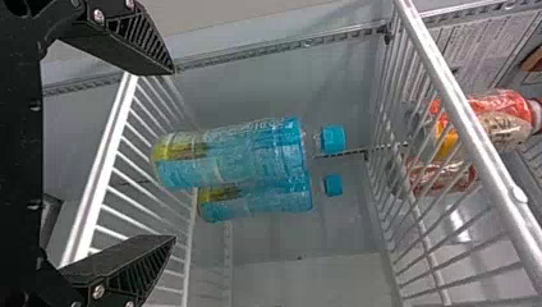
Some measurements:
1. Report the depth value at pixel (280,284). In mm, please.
472 mm
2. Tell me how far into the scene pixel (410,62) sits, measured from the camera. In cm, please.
26.3 cm
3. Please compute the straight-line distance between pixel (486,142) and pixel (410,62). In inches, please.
4.6 in
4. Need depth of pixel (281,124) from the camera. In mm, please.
288 mm
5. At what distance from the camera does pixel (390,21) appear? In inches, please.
12.1 in
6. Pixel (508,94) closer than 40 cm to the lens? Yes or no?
yes
